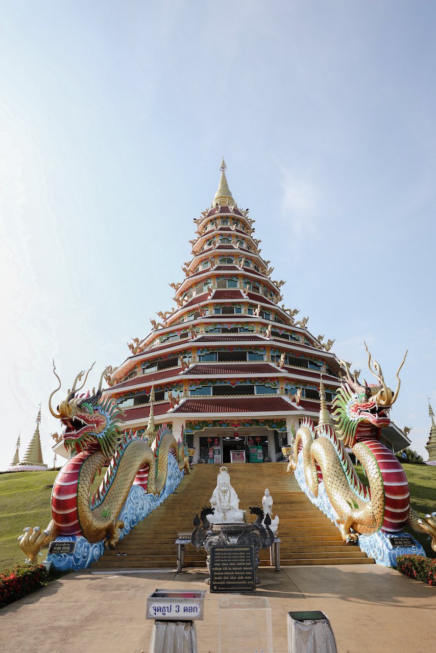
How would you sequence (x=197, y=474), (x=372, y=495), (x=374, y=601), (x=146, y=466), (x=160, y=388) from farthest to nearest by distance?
(x=160, y=388)
(x=197, y=474)
(x=146, y=466)
(x=372, y=495)
(x=374, y=601)

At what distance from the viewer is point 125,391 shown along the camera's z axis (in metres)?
23.8

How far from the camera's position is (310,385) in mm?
23906

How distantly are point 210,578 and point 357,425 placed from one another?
5.18 metres

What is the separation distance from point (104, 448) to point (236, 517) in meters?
3.65

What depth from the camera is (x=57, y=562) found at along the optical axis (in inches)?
343

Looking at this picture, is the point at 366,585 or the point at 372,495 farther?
the point at 372,495

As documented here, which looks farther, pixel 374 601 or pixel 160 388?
pixel 160 388

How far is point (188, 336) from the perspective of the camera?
27078 millimetres

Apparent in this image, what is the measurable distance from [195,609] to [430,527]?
696 centimetres

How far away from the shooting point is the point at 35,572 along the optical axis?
751cm

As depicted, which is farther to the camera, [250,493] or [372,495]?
[250,493]

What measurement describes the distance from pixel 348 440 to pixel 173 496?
6686 mm

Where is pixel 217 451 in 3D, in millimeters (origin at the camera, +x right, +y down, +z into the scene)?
(-42, 6787, 22859)

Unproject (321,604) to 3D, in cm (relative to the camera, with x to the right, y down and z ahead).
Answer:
(153, 409, 618)

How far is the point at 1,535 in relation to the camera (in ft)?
38.2

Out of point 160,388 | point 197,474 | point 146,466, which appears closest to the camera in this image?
point 146,466

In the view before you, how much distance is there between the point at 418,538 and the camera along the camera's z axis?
11.0 metres

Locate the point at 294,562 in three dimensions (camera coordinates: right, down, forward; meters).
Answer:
(1.67, 5.15, 9.16)

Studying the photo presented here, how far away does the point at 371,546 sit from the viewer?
368 inches

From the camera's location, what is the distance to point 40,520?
42.0ft

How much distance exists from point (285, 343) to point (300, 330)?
3.33 m

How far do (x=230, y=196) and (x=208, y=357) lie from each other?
21260 mm
